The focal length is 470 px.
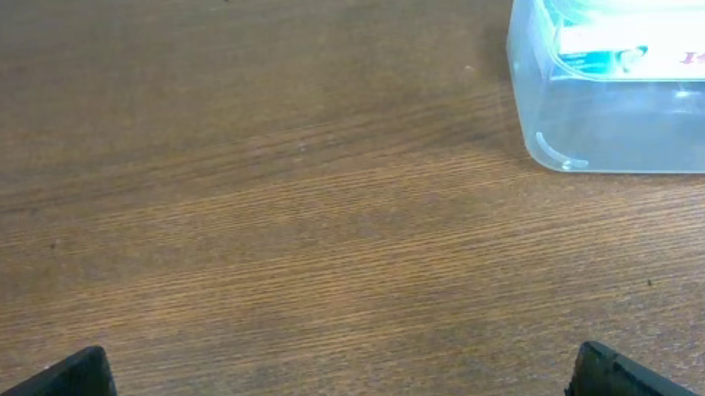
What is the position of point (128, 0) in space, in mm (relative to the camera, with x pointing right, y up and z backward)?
(-181, 160, -380)

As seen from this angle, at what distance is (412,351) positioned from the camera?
198 mm

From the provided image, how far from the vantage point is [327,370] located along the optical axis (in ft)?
0.643

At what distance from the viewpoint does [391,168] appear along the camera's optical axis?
0.839ft

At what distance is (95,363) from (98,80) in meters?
0.288

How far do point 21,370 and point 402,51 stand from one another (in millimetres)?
272

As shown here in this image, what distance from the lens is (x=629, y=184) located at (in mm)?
237

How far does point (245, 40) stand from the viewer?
1.097 feet

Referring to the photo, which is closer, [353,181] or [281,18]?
[353,181]

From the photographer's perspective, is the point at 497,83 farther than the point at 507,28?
No

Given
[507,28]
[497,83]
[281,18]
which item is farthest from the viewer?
[281,18]

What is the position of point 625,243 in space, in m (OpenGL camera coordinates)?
(0.126, -0.021, -0.218)

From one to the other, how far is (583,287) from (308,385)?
0.126 meters

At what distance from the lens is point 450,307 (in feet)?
0.680

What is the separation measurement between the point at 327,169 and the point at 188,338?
11.0 centimetres

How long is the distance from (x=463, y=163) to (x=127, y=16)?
28.8 centimetres

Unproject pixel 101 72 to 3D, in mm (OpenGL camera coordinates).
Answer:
(-175, 88, -327)

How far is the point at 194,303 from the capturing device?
0.218 metres

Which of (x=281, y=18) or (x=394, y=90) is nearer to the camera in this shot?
(x=394, y=90)

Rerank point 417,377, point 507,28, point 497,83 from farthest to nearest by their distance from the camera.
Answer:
point 507,28 > point 497,83 > point 417,377

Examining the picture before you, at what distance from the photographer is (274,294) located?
0.218 metres

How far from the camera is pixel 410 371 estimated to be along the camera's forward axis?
19.3 centimetres

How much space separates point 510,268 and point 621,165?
0.085 m
